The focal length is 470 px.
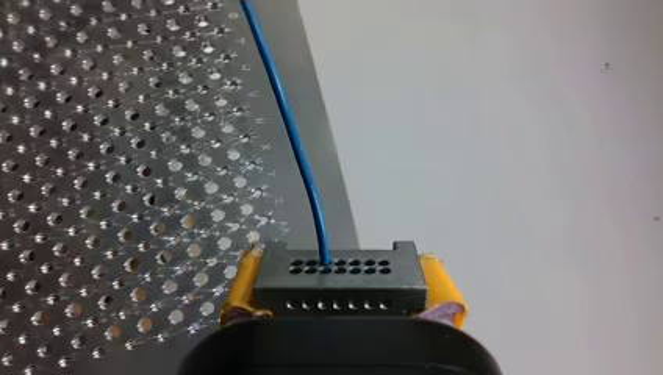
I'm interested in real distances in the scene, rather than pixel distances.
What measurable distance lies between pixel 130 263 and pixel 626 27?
45.6 cm

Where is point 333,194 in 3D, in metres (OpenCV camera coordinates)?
(0.000, -0.004, 0.339)

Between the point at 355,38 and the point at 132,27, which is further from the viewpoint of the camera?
the point at 355,38

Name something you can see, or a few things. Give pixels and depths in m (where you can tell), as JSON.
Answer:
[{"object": "blue cable", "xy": [299, 152]}, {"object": "black connector", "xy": [340, 277]}, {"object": "perforated table", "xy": [118, 157], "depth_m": 0.317}]

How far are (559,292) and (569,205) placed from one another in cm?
7.4

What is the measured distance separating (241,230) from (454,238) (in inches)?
6.57

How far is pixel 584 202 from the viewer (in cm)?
40.1

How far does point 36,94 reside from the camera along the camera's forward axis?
31.4 centimetres

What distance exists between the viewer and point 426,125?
14.84 inches

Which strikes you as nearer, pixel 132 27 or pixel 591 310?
pixel 132 27

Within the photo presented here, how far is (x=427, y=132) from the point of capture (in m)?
0.377

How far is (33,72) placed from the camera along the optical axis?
315 mm

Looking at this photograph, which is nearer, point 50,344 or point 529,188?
point 50,344

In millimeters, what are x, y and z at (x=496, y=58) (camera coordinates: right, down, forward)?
(136, -118, 393)

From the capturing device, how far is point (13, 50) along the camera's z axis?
315 millimetres

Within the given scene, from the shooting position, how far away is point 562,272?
0.390 meters

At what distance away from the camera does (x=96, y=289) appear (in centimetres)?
30.4

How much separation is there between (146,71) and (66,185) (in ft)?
0.306
